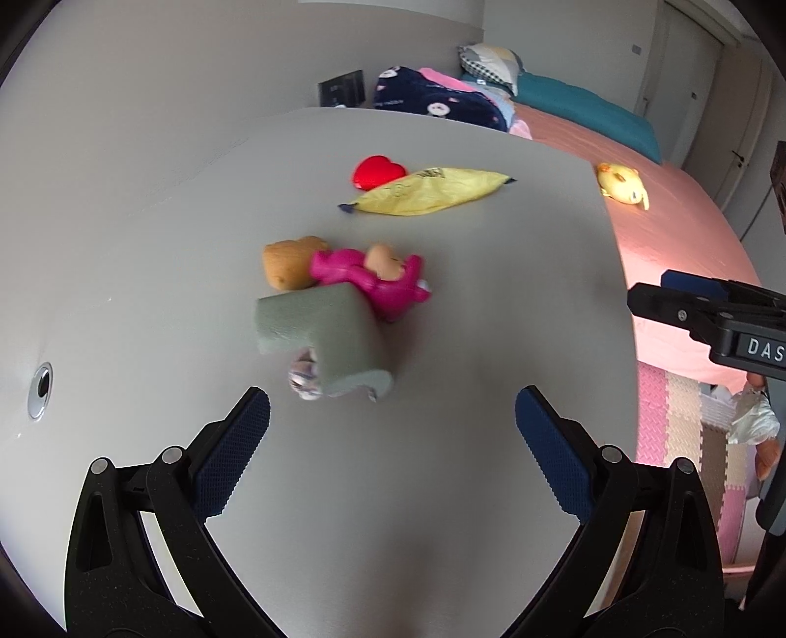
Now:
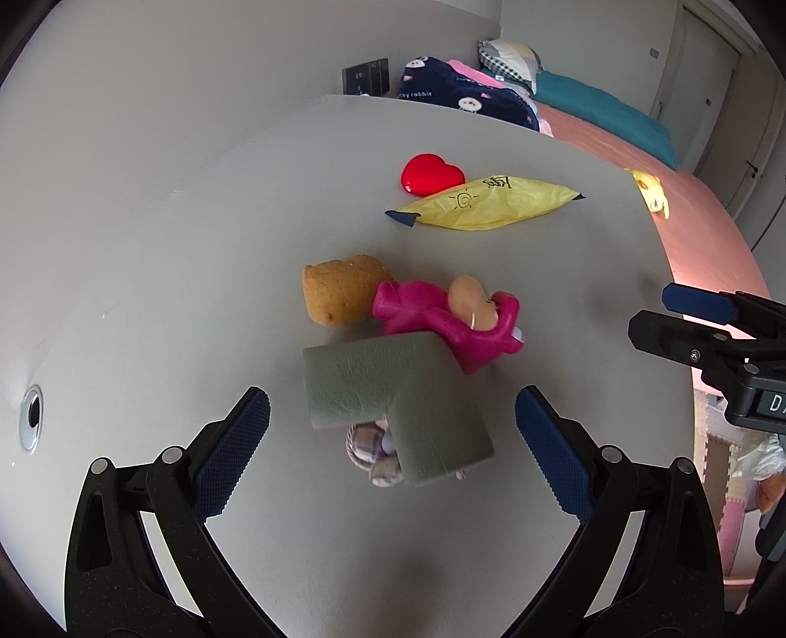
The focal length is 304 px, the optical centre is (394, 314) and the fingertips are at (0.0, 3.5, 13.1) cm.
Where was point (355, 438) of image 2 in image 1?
[293, 368]
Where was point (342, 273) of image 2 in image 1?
[290, 247]
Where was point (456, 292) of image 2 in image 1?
[371, 254]
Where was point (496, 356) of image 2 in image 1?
[410, 305]
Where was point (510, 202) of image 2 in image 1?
[443, 189]
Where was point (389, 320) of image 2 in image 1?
[322, 278]
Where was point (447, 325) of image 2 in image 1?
[360, 276]
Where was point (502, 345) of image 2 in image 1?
[408, 292]
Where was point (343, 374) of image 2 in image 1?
[282, 313]
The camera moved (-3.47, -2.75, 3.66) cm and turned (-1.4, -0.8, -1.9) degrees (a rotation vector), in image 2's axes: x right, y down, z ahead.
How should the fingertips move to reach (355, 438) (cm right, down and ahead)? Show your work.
In image 1: (293, 368)
Lens distortion: small
Corrected for the turn = (293, 368) rotated by (1.4, 0.8, 1.9) degrees = (296, 357)
Parallax in y = 357 - 438 = -81 px
Pixels from centre = 357 - 314 = 43 px
Depth = (focal length · move down - pixels from centre · move ahead) / parallax = (304 · (-2.75) - 43 · 3.66) / (-81) = (-836 - 157.38) / (-81) = -993.38 / (-81) = 12.3 cm
Right of the camera ≈ -1.7 cm
Down from the camera ≈ 5.4 cm
From the fingertips = (right, down, depth) - fingertips = (-1.7, 5.4, 12.3) - (0.0, 3.5, 13.1) = (-1.7, 1.9, -0.8) cm
Between the fingers? maybe
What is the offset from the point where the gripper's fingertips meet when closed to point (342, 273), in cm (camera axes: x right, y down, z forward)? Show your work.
In image 1: (290, 247)
Lens distortion: too large to triangulate
Estimated depth ≈ 13.6 cm
Right of the camera = (x - centre x) · depth / focal length = (342 - 394) · 13.6 / 304 = -2.3 cm
Down from the camera = (y - centre y) · depth / focal length = (273 - 314) · 13.6 / 304 = -1.8 cm
From the fingertips = (right, down, depth) - fingertips = (-2.3, -1.8, 13.6) - (0.0, 3.5, 13.1) = (-2.3, -5.3, 0.5) cm
Between the fingers? no
